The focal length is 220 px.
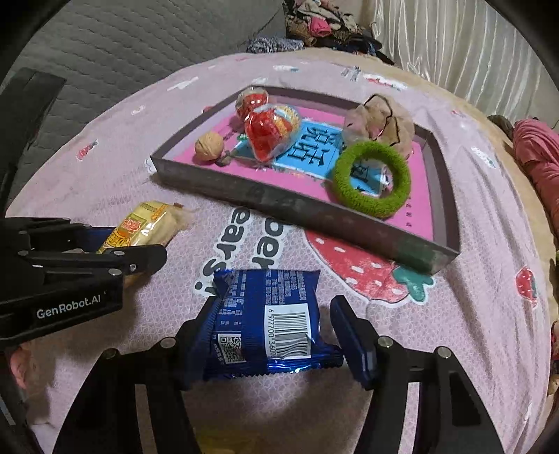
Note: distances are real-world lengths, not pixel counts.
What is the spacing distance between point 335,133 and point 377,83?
393mm

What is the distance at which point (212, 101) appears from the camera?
313mm

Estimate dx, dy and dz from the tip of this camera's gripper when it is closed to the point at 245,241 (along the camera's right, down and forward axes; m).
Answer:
(-0.026, -0.039, 0.036)

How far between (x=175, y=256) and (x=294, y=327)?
109 millimetres

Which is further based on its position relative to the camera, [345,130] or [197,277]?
[345,130]

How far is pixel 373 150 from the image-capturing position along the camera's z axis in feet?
0.571

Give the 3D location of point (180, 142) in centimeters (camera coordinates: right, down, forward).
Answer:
(-11.6, -12.2, 21.8)

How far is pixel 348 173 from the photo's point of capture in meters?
0.173

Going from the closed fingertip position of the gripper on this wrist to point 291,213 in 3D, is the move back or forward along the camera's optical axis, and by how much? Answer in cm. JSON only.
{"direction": "forward", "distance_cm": 3.9}

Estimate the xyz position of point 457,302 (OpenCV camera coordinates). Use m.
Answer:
(0.149, 0.049, 0.127)

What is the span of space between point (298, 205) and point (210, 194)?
0.086 metres

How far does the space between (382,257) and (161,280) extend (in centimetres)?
17.1

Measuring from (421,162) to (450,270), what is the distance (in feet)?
0.521

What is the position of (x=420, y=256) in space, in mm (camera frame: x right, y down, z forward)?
(111, 9, 140)

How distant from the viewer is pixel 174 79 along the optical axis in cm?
42.2

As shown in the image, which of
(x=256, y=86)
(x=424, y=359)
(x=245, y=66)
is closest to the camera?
(x=424, y=359)

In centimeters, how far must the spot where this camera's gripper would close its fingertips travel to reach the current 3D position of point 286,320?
3.2

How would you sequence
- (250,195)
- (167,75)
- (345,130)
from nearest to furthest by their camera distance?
(250,195), (345,130), (167,75)

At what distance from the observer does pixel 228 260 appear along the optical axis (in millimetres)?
155

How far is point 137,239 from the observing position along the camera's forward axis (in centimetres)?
12.9

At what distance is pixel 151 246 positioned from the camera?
0.421 ft

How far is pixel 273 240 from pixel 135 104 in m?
0.503

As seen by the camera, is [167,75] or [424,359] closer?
[424,359]

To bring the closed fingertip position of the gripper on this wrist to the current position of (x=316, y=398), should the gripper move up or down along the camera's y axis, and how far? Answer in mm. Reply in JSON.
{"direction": "down", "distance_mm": 49}

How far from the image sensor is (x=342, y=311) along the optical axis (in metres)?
0.095

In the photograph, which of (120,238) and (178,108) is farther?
(178,108)

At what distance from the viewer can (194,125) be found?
0.228 metres
